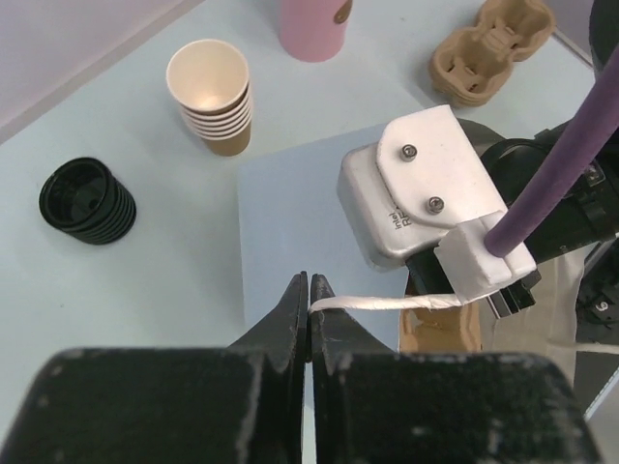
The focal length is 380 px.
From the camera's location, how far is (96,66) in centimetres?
57.0

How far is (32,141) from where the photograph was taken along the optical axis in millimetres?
535

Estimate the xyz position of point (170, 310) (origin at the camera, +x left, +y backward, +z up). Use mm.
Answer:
(187, -495, -100)

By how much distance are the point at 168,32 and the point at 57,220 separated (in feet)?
1.150

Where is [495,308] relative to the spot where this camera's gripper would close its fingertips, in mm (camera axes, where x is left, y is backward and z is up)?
(-82, -16, -15)

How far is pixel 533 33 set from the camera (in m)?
0.576

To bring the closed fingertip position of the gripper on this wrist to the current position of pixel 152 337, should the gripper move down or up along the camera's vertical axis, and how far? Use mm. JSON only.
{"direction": "down", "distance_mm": 116}

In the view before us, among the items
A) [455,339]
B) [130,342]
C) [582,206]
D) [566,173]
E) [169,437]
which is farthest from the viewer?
[130,342]

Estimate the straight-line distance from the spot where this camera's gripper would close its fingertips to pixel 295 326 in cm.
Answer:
5.9

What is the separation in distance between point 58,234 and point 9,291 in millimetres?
92

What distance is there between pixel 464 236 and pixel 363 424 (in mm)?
85

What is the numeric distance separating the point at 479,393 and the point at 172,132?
0.586m

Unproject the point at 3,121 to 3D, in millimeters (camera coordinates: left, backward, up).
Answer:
(445, -538, 164)

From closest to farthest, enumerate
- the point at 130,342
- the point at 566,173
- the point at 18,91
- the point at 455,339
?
the point at 566,173
the point at 455,339
the point at 130,342
the point at 18,91

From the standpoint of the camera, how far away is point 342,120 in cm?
57.1

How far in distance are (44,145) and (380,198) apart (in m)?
0.588

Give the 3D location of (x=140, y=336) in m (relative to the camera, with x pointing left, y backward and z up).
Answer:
(0.223, -0.486, -0.132)

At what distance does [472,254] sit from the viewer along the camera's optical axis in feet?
0.335

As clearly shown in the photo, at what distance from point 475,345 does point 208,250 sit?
0.361 metres

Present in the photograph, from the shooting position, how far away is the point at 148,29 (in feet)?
1.935

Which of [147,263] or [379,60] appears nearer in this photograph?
[147,263]

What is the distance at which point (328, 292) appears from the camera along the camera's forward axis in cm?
11.8

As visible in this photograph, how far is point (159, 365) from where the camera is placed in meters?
0.033

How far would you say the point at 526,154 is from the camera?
0.176 m

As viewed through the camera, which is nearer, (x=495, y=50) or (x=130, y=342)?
(x=130, y=342)

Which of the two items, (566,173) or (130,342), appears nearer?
(566,173)

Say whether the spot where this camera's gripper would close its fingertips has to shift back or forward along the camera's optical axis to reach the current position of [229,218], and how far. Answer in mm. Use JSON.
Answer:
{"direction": "forward", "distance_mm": 377}
